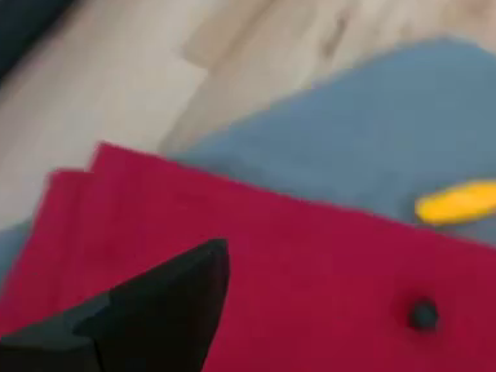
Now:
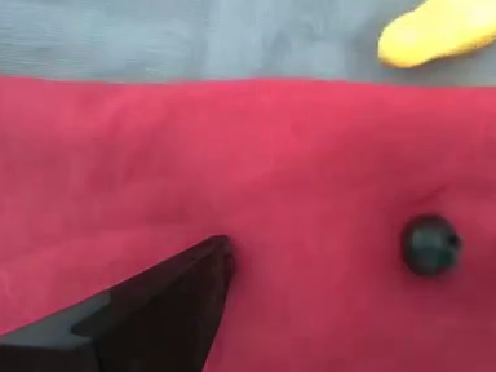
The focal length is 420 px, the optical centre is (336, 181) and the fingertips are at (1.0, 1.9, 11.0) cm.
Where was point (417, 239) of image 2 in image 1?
[418, 310]
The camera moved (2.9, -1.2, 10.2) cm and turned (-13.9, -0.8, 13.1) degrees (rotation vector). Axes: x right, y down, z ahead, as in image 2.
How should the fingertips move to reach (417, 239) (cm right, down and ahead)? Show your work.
In image 1: (418, 310)
Lens distortion: small
Corrected for the turn = (418, 310) rotated by (13.9, 0.8, -13.1) degrees = (436, 184)
Shift in y = 184 - 239 = -55 px
Pixels from centre = 184 - 181 = 3 px
Depth = (focal length * move down - pixels from centre * move ahead) / shift = (420 * (-1.2) - 3 * 10.2) / (-55) = (-504 - 30.6) / (-55) = -534.6 / (-55) = 9.7 cm
Right of the camera = (x - centre x) * depth / focal length = (417 - 336) * 9.7 / 420 = 1.9 cm
Down from the camera = (y - centre y) * depth / focal length = (239 - 181) * 9.7 / 420 = 1.3 cm
From the fingertips = (right, down, depth) - fingertips = (1.9, 1.3, 9.7) - (1.0, 1.9, 11.0) = (0.9, -0.6, -1.3) cm
Between the fingers? yes
